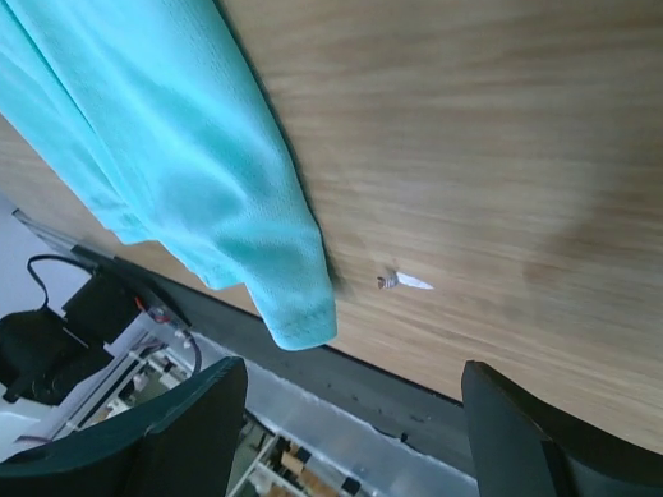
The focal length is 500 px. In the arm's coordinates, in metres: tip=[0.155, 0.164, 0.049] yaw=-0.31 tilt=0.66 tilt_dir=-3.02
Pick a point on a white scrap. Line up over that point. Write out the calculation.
White scrap: at (408, 282)
Going straight down, the gripper lands at: (424, 267)
Gap right in the image: about -0.004 m
Gap up in the image: about -0.016 m
Image right, in the arm's axes = (cos(yaw), sin(yaw)) = (cos(-0.31), sin(-0.31)) = (0.952, -0.305)
Image up, in the arm's axes = (-sin(yaw), cos(yaw)) = (0.305, 0.952)
Move = gap right * image right + gap up * image up = -0.004 * (0.952, -0.305) + (-0.016) * (0.305, 0.952) = (-0.009, -0.014) m
Target = tip + move = (0.155, 0.164) + (-0.009, -0.014) = (0.146, 0.150) m
Distance to move = sqrt((-0.009)^2 + (-0.014)^2) = 0.017 m
Already lined up (within 0.02 m)? 0.017 < 0.02, so yes
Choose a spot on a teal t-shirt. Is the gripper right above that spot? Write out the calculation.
Teal t-shirt: at (155, 137)
Going straight down, the gripper lands at: (424, 267)
Gap right in the image: about -0.102 m
Gap up in the image: about 0.009 m
Image right, in the arm's axes = (cos(yaw), sin(yaw)) = (cos(-0.31), sin(-0.31)) = (0.952, -0.305)
Image up, in the arm's axes = (-sin(yaw), cos(yaw)) = (0.305, 0.952)
Move = gap right * image right + gap up * image up = -0.102 * (0.952, -0.305) + 0.009 * (0.305, 0.952) = (-0.094, 0.040) m
Target = tip + move = (0.155, 0.164) + (-0.094, 0.040) = (0.061, 0.204) m
Distance to move = sqrt((-0.094)^2 + 0.040^2) = 0.102 m
Lined up (within 0.02 m)? 0.102 >= 0.02, so no
